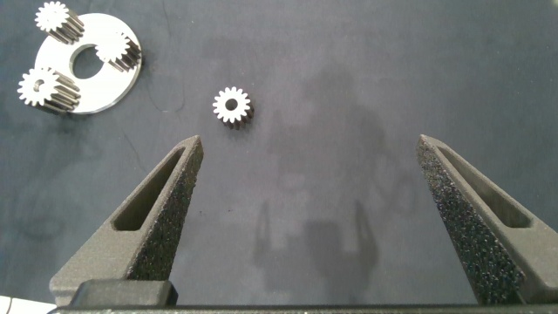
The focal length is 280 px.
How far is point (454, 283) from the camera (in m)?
0.285
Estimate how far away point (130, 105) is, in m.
0.353
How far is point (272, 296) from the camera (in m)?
0.296
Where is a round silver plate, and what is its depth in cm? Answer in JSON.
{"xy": [103, 88], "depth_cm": 34.7}
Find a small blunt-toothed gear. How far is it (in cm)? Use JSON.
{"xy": [49, 92], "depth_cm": 31.9}
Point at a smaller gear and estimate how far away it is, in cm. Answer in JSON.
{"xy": [233, 110], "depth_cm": 32.8}
